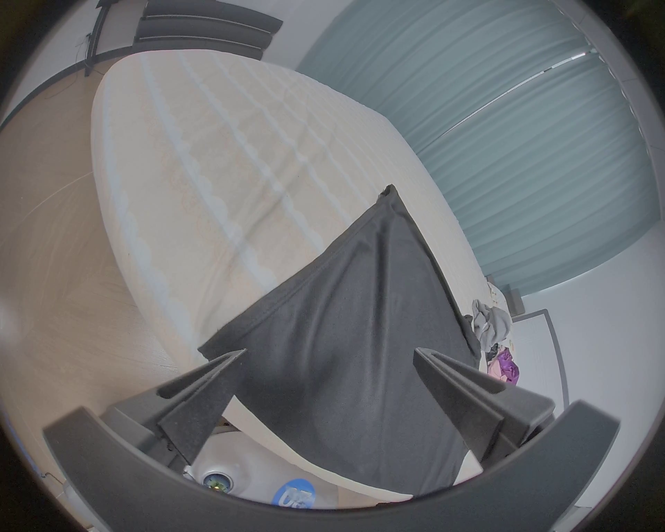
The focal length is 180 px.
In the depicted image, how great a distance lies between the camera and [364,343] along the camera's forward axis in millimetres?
188

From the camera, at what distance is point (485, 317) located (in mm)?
541

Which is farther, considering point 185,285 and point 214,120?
point 214,120

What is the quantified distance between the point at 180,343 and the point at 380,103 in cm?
190.4

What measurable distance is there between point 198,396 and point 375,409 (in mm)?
185

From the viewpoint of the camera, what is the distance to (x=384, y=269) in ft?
0.84

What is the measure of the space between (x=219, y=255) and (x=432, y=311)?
0.35 metres

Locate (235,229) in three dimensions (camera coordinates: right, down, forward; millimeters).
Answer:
(-87, -33, 147)

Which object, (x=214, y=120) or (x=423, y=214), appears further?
(x=423, y=214)

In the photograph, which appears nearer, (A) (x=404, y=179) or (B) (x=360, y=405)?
(B) (x=360, y=405)

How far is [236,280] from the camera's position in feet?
0.45

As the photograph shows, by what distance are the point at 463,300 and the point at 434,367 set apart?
57.9 centimetres

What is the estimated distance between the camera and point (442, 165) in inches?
47.87

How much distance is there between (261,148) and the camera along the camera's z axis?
198mm

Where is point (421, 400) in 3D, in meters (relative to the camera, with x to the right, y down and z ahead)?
(0.135, 0.202, 0.214)

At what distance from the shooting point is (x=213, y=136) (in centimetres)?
15.7

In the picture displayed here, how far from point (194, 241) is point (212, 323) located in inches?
2.62

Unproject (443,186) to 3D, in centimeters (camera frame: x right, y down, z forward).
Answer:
(94.6, -67.9, 129.9)

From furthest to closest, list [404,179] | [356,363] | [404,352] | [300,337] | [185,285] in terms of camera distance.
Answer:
[404,179], [404,352], [356,363], [300,337], [185,285]

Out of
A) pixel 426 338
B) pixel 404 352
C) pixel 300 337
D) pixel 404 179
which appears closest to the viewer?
pixel 300 337

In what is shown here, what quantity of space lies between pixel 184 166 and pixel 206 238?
8.3cm

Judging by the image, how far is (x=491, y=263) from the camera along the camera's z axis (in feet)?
4.46

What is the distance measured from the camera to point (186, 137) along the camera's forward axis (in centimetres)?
13.5
